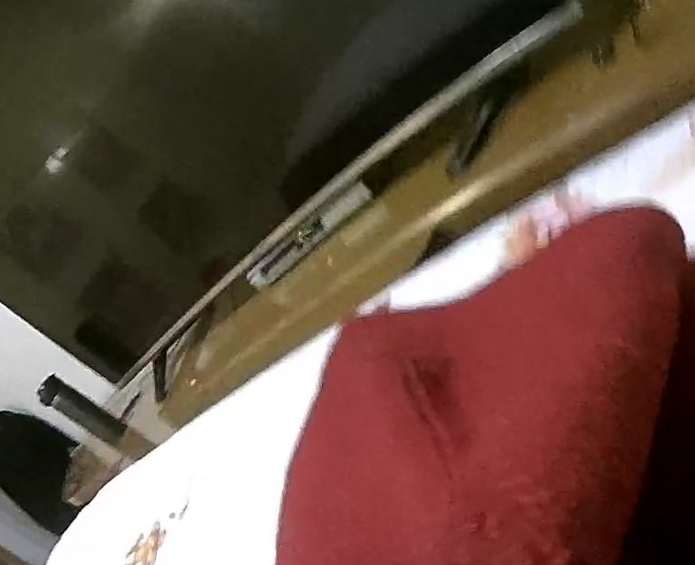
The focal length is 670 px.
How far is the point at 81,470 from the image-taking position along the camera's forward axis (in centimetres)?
158.0

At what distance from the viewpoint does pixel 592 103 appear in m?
0.675

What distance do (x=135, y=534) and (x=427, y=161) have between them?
61.3 centimetres

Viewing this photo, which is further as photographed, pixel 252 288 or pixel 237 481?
pixel 252 288

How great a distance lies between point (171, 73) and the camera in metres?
0.928

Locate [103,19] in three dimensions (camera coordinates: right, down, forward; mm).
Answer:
(-358, -389, 885)

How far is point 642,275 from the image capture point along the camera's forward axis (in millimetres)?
144

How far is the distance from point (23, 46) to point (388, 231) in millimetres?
649

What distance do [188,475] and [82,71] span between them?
0.680 metres

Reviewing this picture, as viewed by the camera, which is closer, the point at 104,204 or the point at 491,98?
the point at 491,98

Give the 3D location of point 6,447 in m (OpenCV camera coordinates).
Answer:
(-1.259, 0.526, 2.192)

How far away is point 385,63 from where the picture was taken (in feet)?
2.809

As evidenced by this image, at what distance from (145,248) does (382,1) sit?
0.599m

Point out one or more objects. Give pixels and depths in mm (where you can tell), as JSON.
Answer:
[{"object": "dark TV", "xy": [199, 74], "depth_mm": 920}, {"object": "cloth", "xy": [501, 442]}]

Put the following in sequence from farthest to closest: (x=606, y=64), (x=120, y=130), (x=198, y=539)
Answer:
1. (x=120, y=130)
2. (x=606, y=64)
3. (x=198, y=539)

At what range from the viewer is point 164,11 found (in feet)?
2.836

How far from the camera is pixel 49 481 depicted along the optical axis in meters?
2.173

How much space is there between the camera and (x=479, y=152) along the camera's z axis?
80.7cm
